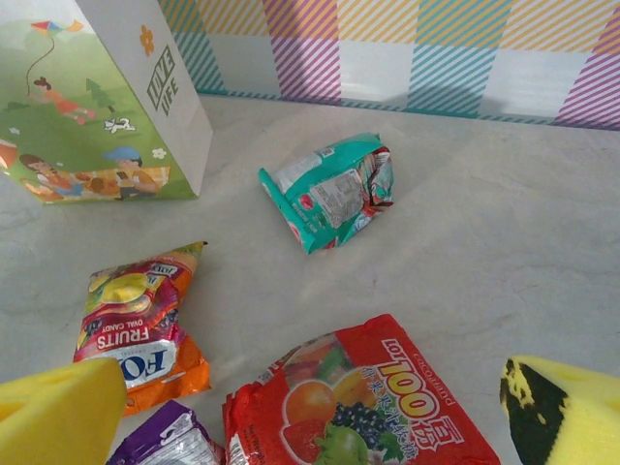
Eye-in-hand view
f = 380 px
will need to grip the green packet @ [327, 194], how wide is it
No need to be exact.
0.12 meters.
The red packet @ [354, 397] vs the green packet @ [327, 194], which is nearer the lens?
The red packet.
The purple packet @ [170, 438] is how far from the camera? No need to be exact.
0.28 meters.
